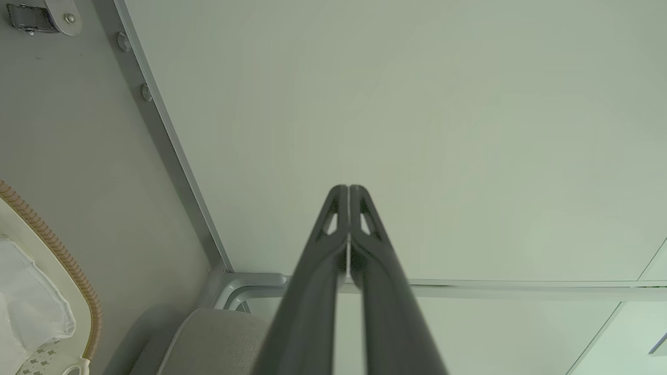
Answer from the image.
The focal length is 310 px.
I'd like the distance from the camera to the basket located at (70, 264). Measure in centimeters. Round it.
I'd estimate 37 cm.
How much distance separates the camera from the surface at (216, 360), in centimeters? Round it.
Around 61 cm.
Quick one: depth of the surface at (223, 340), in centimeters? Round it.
65 cm from the camera.
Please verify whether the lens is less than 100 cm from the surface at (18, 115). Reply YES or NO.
YES.
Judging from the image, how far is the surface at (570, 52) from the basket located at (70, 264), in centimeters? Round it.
About 77 cm apart.
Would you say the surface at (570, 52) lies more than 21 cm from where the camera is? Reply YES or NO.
YES.
